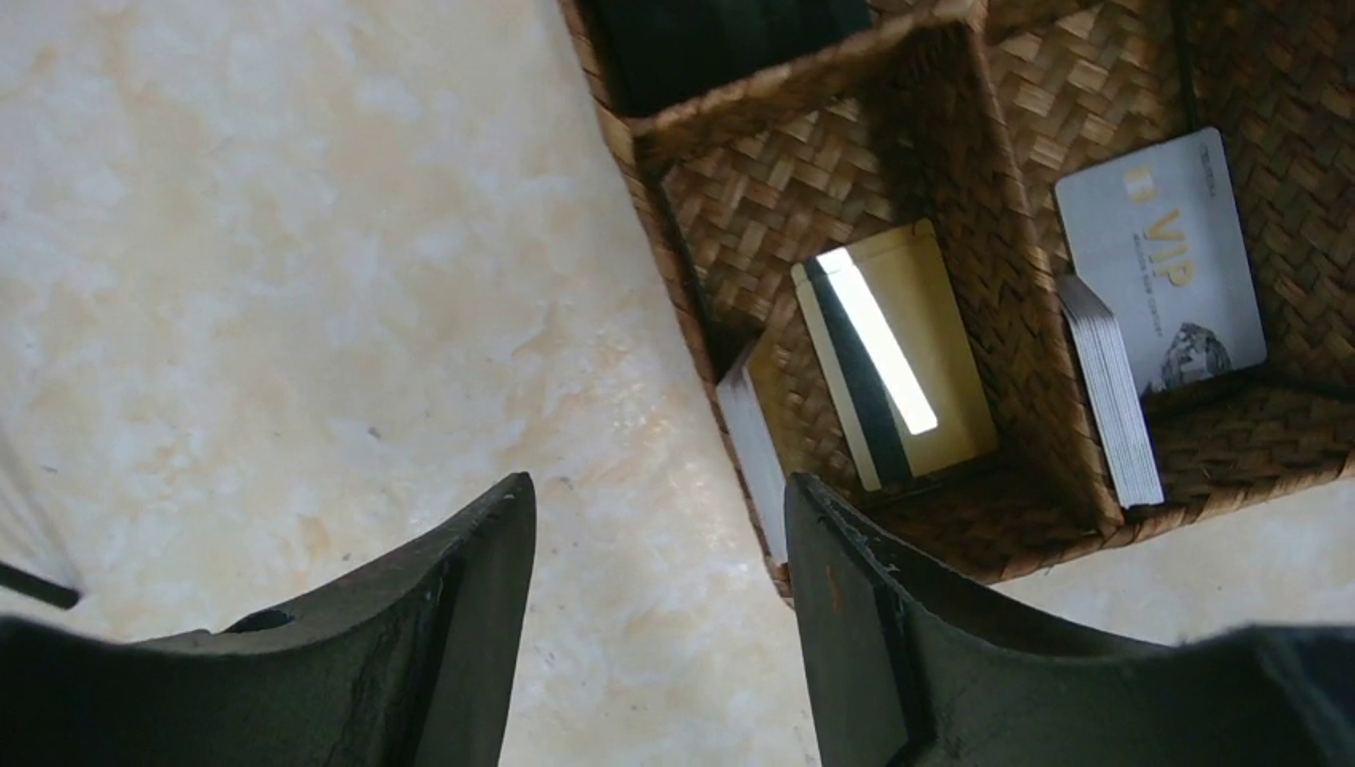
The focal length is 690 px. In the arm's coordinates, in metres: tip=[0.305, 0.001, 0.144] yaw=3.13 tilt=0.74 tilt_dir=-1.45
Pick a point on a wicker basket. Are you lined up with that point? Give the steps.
Wicker basket: pixel (933, 120)
Where the gripper would land if lowered straight down: (703, 397)
Error right in the image ≈ 0.074 m
Error up in the image ≈ 0.095 m
Image right, in the arm's axes = (cos(yaw), sin(yaw)) = (cos(3.13), sin(3.13)) = (-1.000, 0.012)
Image up, in the arm's axes = (-sin(yaw), cos(yaw)) = (-0.012, -1.000)
Move = error right · image right + error up · image up = 0.074 · (-1.000, 0.012) + 0.095 · (-0.012, -1.000) = (-0.075, -0.094) m
New position = tip + move = (0.305, 0.001) + (-0.075, -0.094) = (0.230, -0.093) m
Length of the move = √((-0.075)² + (-0.094)²) = 0.120 m
Lined up (within 0.02 m)? 0.120 ≥ 0.02, so no
